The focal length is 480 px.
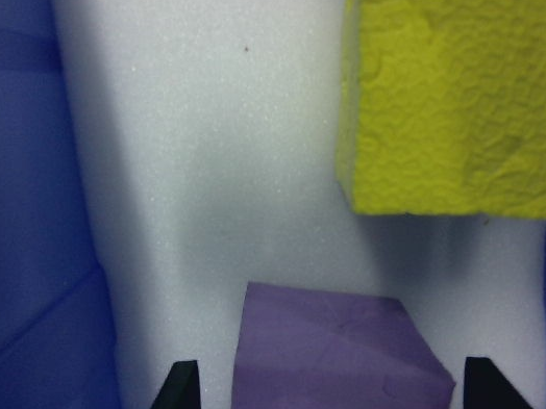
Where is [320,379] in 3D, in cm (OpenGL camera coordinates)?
(1.3, -4.8, -13.3)

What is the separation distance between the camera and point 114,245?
0.610 ft

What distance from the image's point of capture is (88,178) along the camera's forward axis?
18.1 centimetres

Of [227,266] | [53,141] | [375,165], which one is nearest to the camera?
[375,165]

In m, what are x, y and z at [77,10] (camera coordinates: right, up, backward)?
(-0.067, 0.067, -0.168)

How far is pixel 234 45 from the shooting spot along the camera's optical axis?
16.8 cm

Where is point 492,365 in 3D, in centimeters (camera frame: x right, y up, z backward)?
(6.1, -4.5, -13.2)

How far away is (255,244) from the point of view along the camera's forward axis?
0.183m

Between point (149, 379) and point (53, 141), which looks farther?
point (149, 379)

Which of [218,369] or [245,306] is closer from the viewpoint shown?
[245,306]

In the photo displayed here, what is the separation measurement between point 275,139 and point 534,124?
88 mm

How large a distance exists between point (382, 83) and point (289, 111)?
0.065m

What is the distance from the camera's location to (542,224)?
17.6 centimetres

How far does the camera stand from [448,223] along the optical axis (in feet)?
0.584

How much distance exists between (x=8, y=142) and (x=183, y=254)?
0.071 metres

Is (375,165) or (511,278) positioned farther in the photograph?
(511,278)

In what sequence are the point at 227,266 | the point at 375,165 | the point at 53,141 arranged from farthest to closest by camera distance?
1. the point at 227,266
2. the point at 53,141
3. the point at 375,165

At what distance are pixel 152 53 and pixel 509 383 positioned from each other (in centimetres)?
15.1

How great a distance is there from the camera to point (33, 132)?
0.155 meters

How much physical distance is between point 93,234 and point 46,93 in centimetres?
5.4

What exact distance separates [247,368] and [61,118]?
0.107 metres

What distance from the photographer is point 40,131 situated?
0.158 m

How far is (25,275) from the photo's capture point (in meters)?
0.147
